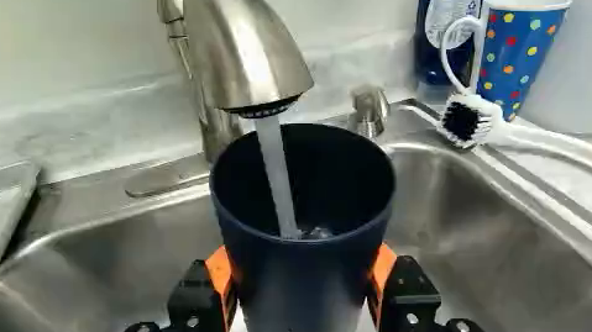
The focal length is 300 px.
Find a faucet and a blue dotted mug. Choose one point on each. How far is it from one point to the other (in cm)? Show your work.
Faucet: at (242, 63), depth ≈ 12.7 cm
Blue dotted mug: at (517, 26), depth ≈ 31.9 cm
Offset across the image ≈ 29.1 cm
Depth offset = 31.9 - 12.7 = 19.2 cm
Distance = √(offset across the image² + depth offset²) = √(29.1² + 19.2²) = 34.9 cm
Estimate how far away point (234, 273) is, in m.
0.126
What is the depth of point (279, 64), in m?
0.127
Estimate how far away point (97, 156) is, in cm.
40.8
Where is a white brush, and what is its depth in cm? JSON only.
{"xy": [473, 121], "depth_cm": 33.9}
